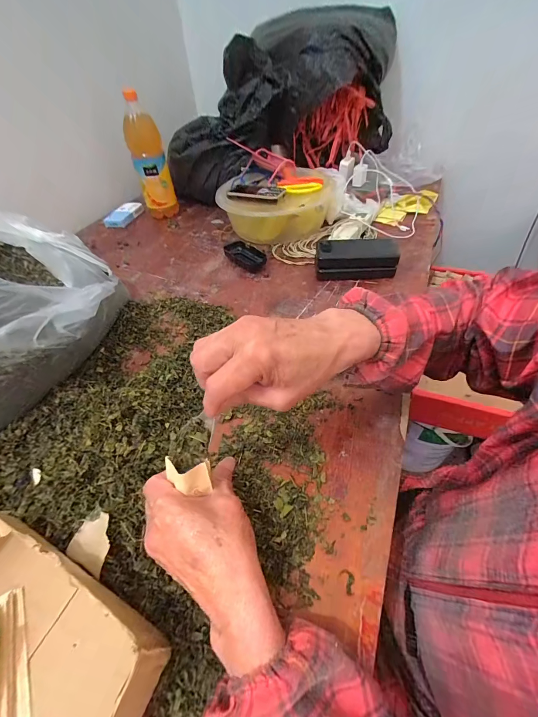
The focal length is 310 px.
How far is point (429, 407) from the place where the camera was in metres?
0.644

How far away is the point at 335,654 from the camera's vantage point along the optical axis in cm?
21.4

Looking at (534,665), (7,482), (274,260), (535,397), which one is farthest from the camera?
(274,260)

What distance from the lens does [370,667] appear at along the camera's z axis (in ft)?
0.830

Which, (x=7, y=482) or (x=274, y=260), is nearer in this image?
(x=7, y=482)

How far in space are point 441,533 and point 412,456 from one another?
0.800 meters

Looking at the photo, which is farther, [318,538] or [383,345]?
[318,538]

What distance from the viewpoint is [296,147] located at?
863 millimetres

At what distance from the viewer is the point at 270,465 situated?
0.371m

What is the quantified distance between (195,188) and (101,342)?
621 mm

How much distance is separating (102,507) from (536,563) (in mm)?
375

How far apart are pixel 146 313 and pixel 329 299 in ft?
1.130

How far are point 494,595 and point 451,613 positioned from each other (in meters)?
0.054

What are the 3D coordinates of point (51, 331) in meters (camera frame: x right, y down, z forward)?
(-0.259, -0.032, 0.367)

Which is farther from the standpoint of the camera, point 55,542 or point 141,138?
point 141,138

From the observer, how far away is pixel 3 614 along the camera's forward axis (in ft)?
0.890

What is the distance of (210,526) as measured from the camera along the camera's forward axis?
250 mm

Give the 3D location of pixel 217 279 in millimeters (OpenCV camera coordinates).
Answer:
(-107, -165, 645)

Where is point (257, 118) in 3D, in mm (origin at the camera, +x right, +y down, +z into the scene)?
(-29, -577, 741)

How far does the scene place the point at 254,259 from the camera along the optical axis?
669 mm

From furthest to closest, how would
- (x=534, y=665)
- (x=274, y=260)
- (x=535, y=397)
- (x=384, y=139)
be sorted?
(x=384, y=139) → (x=274, y=260) → (x=535, y=397) → (x=534, y=665)

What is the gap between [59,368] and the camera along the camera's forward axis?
1.453 feet

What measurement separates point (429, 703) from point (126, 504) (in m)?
0.380
